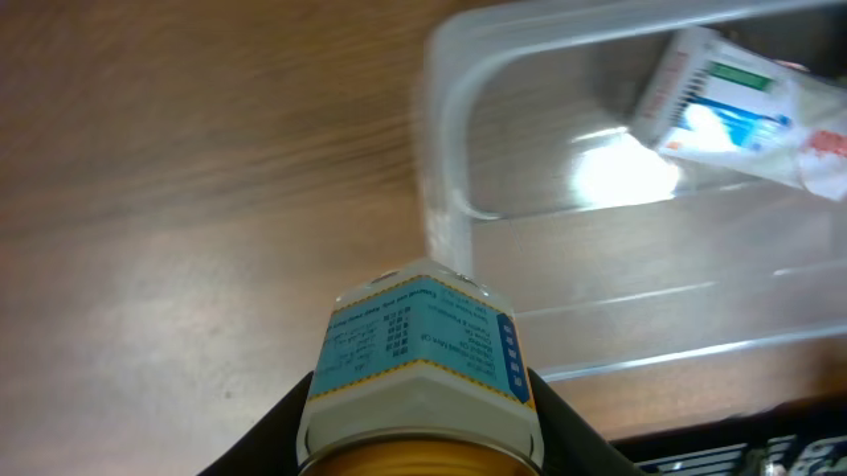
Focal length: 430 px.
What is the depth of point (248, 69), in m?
0.19
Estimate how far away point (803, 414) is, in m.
0.40
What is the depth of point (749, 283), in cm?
29.2
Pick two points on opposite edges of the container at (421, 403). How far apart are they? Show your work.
Real span ≈ 3.7 cm
Edges: (316, 367), (524, 367)
Span in the image = 524 - 316 = 208 px
